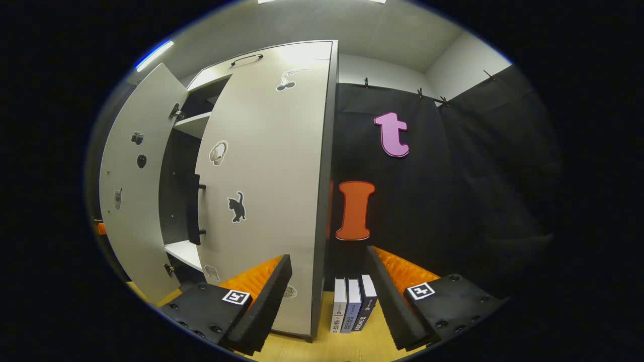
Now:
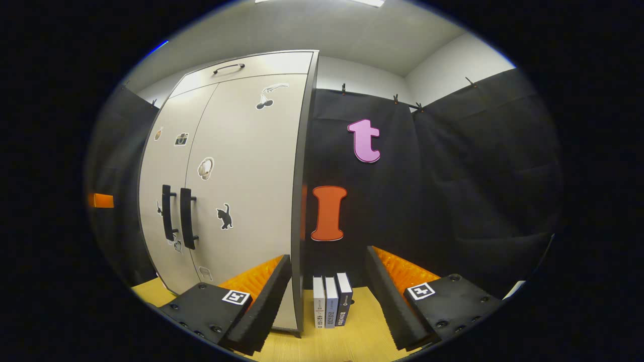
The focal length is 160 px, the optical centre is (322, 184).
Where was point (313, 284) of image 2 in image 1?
[335, 287]
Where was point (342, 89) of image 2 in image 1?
[365, 83]
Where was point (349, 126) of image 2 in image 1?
[375, 119]
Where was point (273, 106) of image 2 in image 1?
[296, 88]
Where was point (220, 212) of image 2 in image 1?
[232, 202]
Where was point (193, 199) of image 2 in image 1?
[202, 187]
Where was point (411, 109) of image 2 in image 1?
[437, 103]
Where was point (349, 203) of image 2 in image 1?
[377, 200]
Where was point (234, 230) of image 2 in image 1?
[248, 223]
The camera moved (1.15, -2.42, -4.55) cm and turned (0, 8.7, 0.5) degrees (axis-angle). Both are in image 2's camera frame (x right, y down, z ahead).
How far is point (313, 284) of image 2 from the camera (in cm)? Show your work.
Same point in image 1: (335, 287)
Lens distortion: too large to triangulate
Estimated depth ≈ 44.2 cm
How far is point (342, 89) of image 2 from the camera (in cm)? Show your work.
Same point in image 1: (365, 83)
Lens distortion: too large to triangulate
Estimated depth ≈ 86.8 cm
